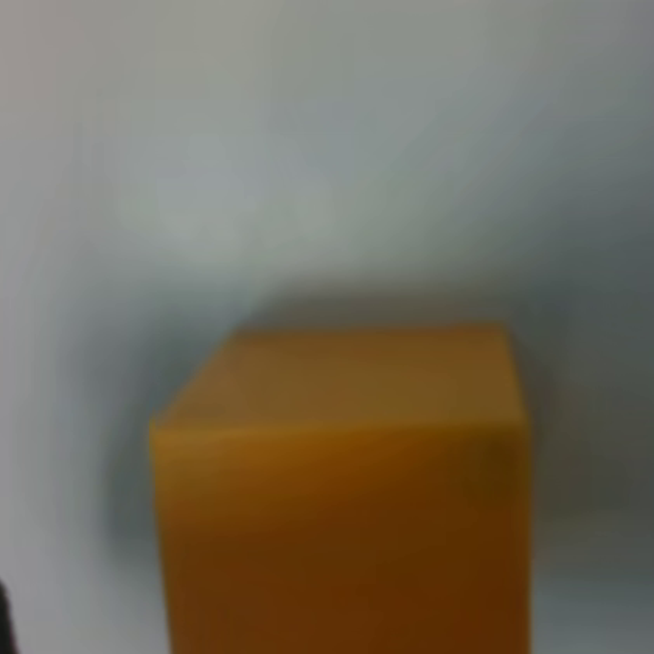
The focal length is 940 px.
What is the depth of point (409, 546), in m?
0.096
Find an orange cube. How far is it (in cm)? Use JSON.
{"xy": [347, 530], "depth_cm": 9.6}
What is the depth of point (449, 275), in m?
0.119
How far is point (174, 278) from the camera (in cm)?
12.2
